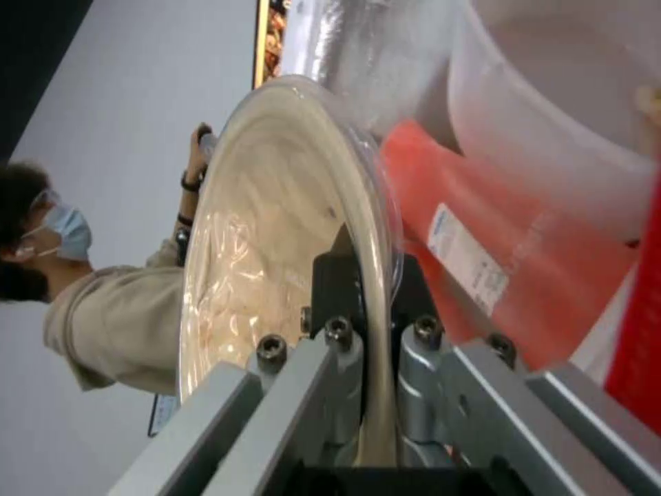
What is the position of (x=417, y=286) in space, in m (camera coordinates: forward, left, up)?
(0.121, -0.031, -0.010)

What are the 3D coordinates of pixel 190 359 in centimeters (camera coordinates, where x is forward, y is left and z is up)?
(20.1, 8.4, -5.0)

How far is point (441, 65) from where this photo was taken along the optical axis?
0.990 feet

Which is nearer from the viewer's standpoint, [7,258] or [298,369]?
[298,369]

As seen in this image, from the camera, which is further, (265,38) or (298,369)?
(265,38)

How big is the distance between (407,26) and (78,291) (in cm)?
91.0

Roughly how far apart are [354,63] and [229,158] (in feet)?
0.608

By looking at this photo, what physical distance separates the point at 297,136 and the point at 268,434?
0.349ft

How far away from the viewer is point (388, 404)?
0.107 m

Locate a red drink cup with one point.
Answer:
(482, 268)

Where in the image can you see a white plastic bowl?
(551, 138)

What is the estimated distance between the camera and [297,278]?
183 millimetres

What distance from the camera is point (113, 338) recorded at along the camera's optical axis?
2.547 ft

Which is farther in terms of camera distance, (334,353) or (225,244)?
(225,244)

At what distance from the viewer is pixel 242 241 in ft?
0.649

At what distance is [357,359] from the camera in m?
0.097

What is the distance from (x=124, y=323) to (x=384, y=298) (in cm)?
83.3

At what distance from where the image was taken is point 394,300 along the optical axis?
0.115 meters

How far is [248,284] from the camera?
0.646 feet
